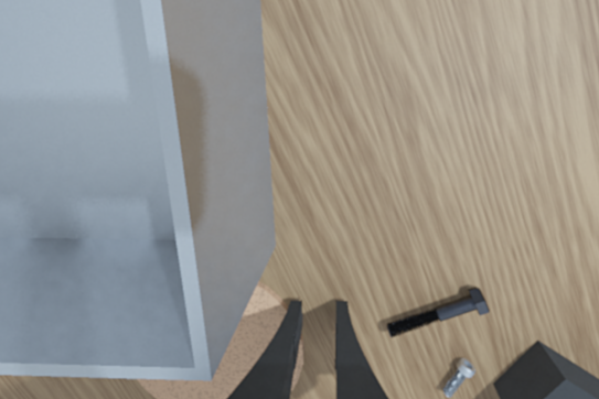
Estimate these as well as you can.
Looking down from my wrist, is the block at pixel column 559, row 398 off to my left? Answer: no
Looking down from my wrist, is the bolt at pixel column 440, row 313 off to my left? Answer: no
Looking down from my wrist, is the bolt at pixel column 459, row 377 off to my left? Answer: no
